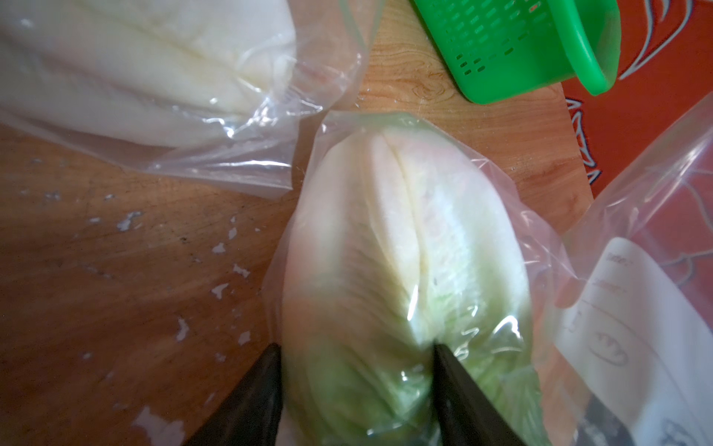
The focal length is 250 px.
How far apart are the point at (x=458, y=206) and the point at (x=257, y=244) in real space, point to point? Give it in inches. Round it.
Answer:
4 inches
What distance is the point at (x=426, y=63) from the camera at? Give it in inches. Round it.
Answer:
9 inches
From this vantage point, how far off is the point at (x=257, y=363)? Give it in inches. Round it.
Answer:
3 inches
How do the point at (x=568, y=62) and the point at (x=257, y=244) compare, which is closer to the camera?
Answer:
the point at (x=257, y=244)
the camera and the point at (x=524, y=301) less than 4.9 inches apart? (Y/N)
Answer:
Y
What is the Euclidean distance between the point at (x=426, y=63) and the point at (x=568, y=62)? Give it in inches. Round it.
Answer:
4 inches
